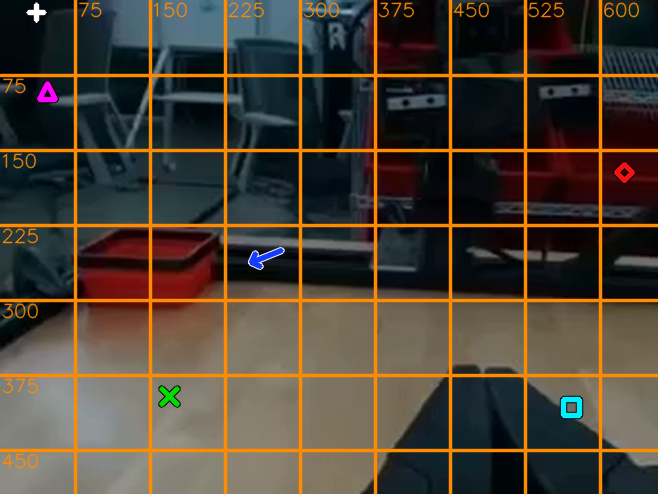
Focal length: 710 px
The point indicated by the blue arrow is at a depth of 79.6 cm.
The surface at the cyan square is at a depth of 50.1 cm.
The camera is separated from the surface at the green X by 53.1 cm.
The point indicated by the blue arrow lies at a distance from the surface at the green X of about 28.2 cm.
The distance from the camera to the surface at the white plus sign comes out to 405.0 cm.
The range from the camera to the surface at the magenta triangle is 301.2 cm.
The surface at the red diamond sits 205.7 cm from the camera.
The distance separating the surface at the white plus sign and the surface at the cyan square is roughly 416.7 cm.
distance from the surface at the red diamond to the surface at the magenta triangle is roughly 224.3 cm
